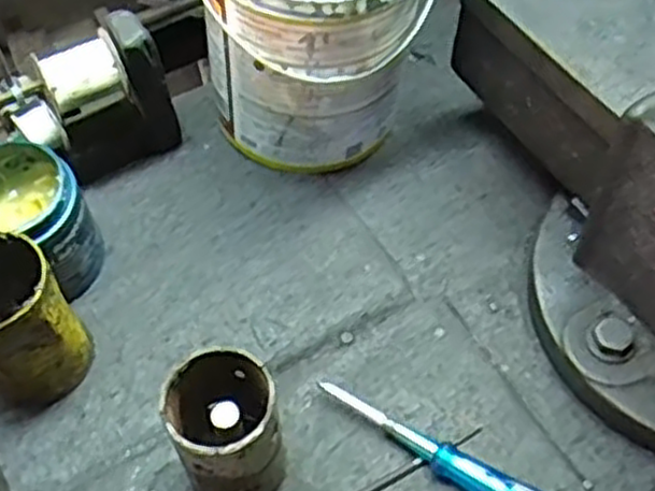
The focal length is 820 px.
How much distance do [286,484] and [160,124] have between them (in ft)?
1.033

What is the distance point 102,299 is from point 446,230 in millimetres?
278

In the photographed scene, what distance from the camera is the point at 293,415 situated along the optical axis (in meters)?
0.577

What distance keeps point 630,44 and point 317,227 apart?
265mm

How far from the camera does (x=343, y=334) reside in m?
0.613

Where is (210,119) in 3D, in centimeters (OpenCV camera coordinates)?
(-10.4, -11.2, 72.3)

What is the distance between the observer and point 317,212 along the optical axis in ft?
2.215

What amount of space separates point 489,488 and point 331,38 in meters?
0.315

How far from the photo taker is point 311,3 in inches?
20.98

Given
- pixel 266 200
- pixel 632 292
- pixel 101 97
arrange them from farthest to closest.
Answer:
pixel 266 200 > pixel 101 97 > pixel 632 292

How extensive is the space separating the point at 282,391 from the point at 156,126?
0.822 ft

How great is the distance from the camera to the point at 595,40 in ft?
1.832

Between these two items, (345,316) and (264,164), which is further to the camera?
(264,164)

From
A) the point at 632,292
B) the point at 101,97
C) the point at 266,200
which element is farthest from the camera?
the point at 266,200

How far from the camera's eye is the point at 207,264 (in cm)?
64.6

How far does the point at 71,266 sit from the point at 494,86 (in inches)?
13.85

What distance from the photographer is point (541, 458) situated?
1.809ft

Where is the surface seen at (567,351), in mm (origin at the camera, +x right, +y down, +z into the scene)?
(161, 72, 560)

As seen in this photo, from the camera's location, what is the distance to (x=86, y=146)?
26.35 inches

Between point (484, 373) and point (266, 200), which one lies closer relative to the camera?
point (484, 373)

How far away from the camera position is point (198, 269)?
645 millimetres

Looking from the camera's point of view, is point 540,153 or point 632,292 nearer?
point 632,292

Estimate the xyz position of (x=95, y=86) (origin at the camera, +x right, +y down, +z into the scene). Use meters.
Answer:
(-0.172, -0.118, 0.599)
